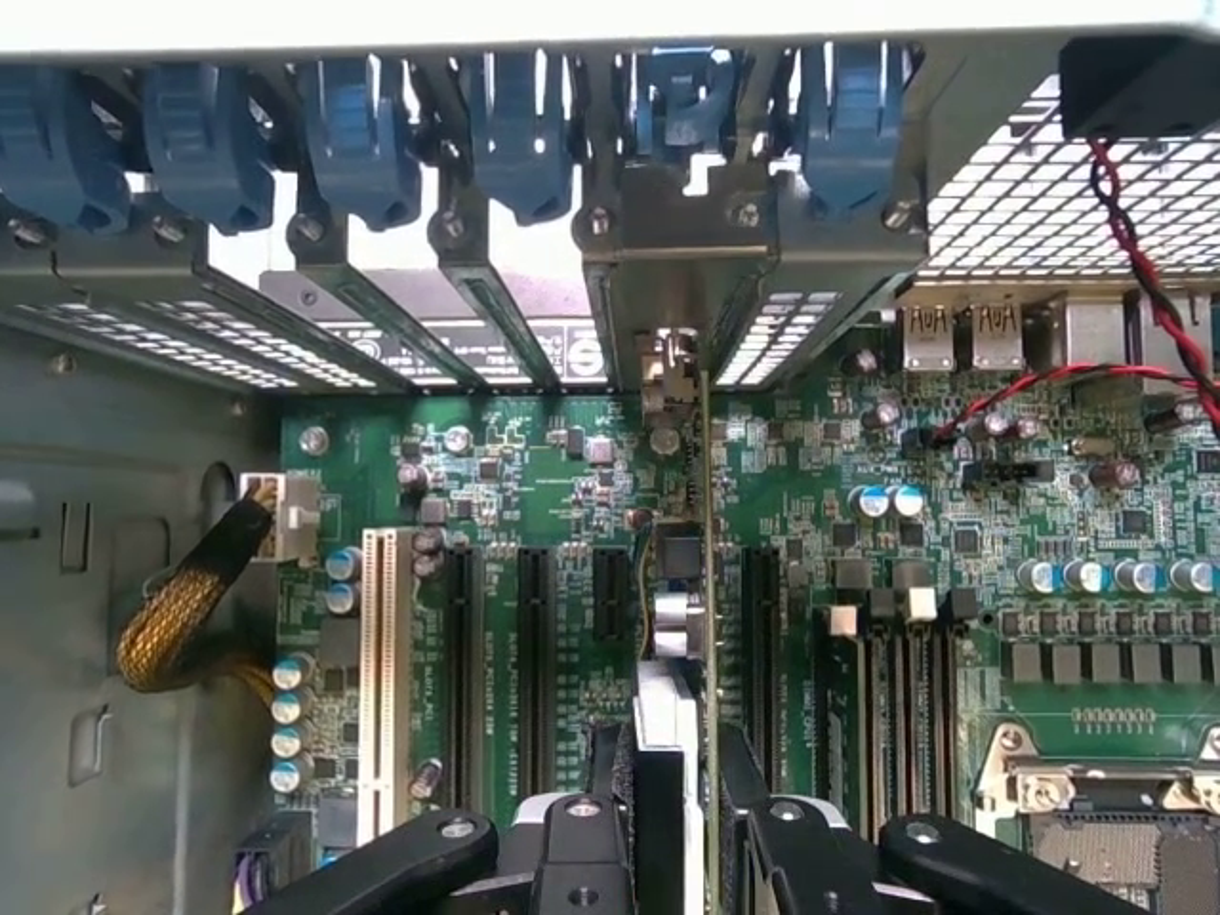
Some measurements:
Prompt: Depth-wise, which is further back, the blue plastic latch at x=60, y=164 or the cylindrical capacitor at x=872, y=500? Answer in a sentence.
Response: The cylindrical capacitor is further away.

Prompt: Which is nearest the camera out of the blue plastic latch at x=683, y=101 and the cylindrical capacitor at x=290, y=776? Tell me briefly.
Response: Should be the blue plastic latch.

